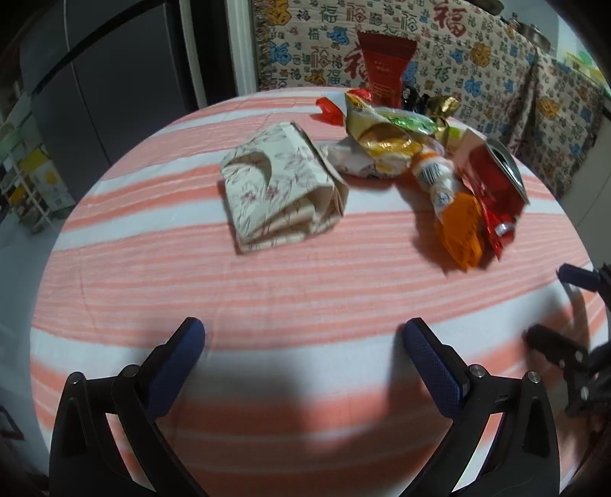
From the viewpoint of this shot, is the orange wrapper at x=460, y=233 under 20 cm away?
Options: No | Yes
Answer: Yes
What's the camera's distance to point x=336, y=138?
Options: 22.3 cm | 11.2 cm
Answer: 22.3 cm
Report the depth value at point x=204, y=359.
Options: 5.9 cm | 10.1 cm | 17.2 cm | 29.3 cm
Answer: 10.1 cm
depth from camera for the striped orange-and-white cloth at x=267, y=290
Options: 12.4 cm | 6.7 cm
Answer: 12.4 cm
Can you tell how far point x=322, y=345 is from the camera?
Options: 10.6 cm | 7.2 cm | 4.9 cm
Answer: 10.6 cm
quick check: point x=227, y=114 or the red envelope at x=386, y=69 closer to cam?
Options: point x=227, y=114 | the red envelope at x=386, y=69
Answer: the red envelope at x=386, y=69
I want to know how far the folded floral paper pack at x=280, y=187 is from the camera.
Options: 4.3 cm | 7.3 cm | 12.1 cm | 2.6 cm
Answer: 12.1 cm
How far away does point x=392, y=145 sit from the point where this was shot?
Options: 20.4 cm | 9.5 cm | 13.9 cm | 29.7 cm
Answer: 13.9 cm
